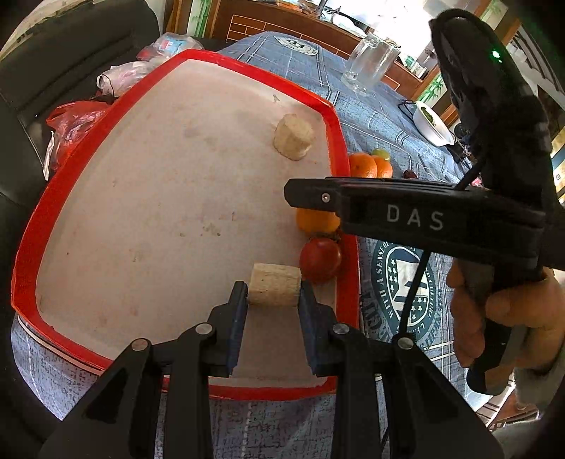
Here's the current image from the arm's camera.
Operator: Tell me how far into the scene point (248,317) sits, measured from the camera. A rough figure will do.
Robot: roughly 12 centimetres
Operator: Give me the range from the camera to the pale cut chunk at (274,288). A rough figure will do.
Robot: roughly 11 centimetres
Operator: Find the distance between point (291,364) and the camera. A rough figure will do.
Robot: roughly 12 centimetres
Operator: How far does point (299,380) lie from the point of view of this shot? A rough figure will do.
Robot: roughly 11 centimetres
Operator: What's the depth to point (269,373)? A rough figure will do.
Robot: roughly 11 centimetres
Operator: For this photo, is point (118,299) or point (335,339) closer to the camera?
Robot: point (335,339)
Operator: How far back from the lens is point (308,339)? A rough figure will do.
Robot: roughly 8 centimetres
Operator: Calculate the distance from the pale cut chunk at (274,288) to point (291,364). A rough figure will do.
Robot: roughly 6 centimetres
